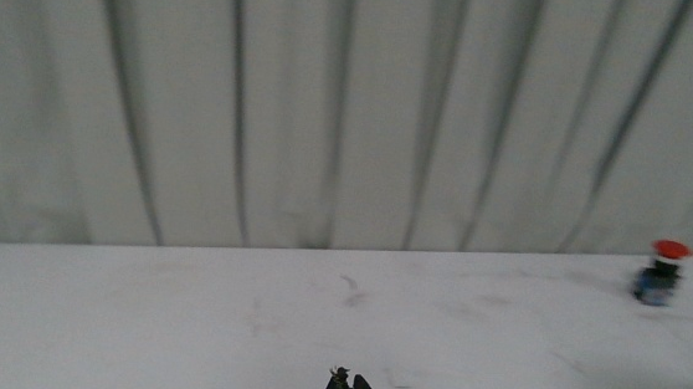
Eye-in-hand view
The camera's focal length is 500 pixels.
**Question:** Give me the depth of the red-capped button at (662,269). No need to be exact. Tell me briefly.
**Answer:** About 58 cm from the camera.

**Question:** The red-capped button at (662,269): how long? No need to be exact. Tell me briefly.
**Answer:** Around 8 cm long.

